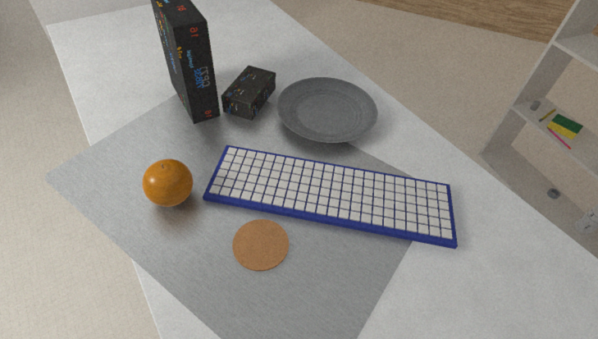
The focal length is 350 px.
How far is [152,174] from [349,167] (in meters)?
0.348

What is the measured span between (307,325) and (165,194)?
29.4 cm

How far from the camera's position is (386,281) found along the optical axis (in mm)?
549

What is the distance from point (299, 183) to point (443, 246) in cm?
26.3

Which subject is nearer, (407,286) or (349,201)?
(407,286)

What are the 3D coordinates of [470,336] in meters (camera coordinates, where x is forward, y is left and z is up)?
(0.505, -0.240, -0.233)

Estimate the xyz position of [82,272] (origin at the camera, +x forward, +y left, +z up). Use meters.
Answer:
(1.275, 0.779, -0.368)

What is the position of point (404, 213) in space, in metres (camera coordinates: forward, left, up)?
(0.611, -0.181, -0.075)

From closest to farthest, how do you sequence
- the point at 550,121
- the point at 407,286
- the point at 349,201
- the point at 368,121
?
1. the point at 407,286
2. the point at 349,201
3. the point at 368,121
4. the point at 550,121

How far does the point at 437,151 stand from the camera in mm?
738

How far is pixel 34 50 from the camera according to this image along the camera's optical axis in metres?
2.150

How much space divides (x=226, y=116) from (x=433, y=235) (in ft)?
1.570

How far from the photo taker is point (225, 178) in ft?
2.105

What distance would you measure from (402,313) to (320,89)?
51.6 cm

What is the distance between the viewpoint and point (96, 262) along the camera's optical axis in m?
1.302

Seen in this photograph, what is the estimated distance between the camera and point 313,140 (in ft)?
2.418

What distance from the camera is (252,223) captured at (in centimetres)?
59.6

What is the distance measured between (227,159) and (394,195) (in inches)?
12.42

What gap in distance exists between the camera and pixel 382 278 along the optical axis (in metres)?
0.551

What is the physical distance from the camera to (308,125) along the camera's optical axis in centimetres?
76.1

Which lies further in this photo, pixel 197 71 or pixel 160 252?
pixel 197 71

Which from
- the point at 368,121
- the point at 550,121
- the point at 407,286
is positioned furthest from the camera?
the point at 550,121

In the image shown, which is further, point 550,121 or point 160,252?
point 550,121
